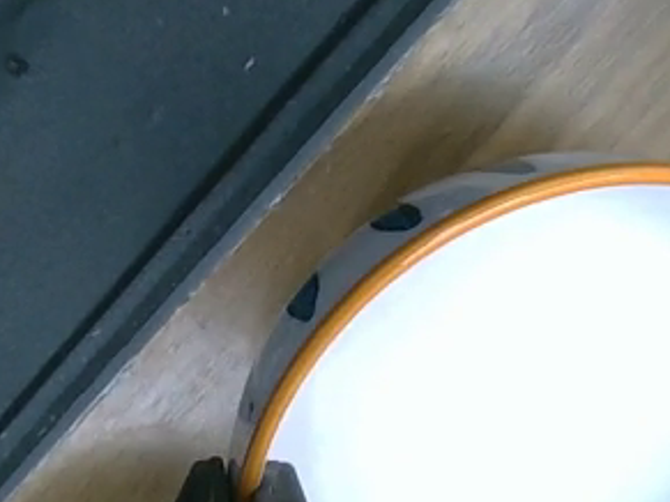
The distance between the lens and the spot at pixel (233, 367) is 7.8 inches.
The distance between the lens and the spot at pixel (544, 116) is 7.4 inches.
The distance between the lens and the spot at pixel (470, 401) is 6.9 inches.
The distance between the lens and the spot at pixel (387, 189) is 7.5 inches.
